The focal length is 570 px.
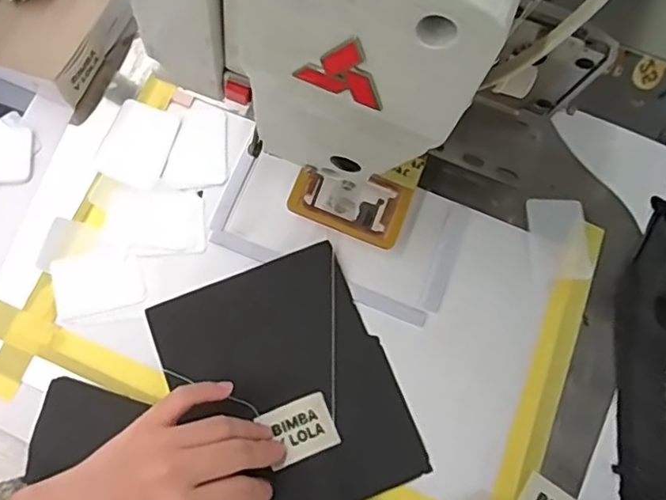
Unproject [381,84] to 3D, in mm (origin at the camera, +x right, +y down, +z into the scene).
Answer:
(19, -66, 227)

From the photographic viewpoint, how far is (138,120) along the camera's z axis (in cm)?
42.1

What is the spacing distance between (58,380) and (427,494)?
25.4 centimetres

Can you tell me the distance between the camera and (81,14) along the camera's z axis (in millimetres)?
447

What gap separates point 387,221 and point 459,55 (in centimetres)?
21.0

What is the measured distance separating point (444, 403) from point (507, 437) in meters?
0.04

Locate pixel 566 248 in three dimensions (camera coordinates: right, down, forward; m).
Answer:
(0.167, -0.002, 0.445)

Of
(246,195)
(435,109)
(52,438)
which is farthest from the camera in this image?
(246,195)

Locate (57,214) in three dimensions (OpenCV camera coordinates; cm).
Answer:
(-20.2, -2.6, 39.2)

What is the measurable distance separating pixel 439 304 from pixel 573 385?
0.10 metres

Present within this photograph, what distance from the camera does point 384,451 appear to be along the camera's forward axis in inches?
15.41

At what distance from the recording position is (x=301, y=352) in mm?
394

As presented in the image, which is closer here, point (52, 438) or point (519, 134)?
point (52, 438)

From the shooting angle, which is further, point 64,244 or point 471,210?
point 471,210

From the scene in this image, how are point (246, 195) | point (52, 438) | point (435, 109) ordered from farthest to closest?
point (246, 195)
point (52, 438)
point (435, 109)

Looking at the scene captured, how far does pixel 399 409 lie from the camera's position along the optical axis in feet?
1.31

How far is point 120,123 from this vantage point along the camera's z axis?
41.8 centimetres

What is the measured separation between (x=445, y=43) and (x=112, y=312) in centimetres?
29.0

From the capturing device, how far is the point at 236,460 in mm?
327

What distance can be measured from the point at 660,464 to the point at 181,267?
1.131 ft

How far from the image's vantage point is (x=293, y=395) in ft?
1.27

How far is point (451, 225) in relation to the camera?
43.6 cm

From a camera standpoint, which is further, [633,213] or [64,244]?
[633,213]
